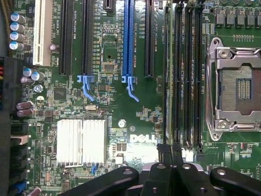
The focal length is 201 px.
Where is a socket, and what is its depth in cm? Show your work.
Location: (245, 87)
Edge pixels: (245, 131), (248, 48)
Span in the image = √((248 - 245)² + (131 - 48)²) = 83 px
Actual span ≈ 8.4 cm
Depth = focal length · actual span / span in the image = 201 · 8.4 / 83 = 20.3 cm
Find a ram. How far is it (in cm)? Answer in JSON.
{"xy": [170, 74], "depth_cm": 20.2}
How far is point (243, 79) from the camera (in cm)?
20.4
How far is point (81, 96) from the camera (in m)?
0.201
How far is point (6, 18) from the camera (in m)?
0.195
